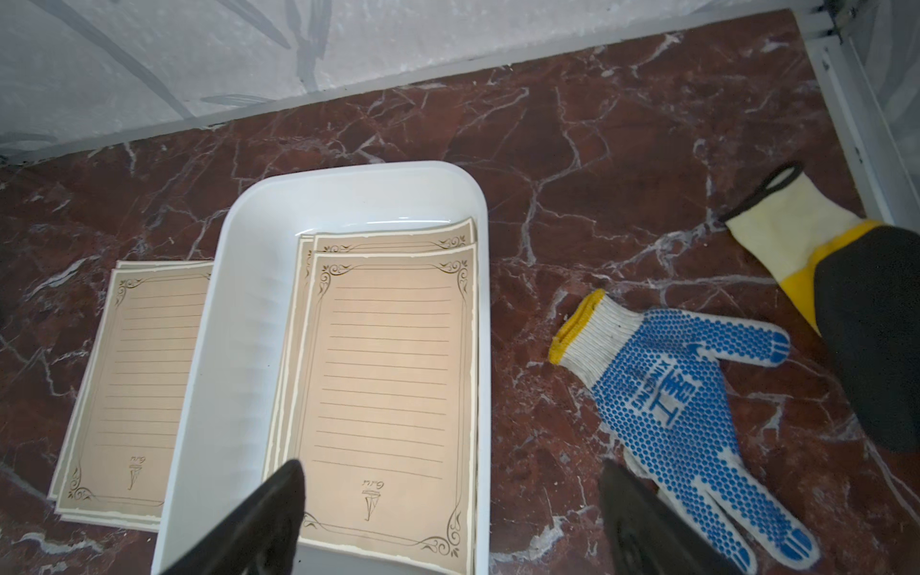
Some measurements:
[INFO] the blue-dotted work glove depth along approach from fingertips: 15.2cm
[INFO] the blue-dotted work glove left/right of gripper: right
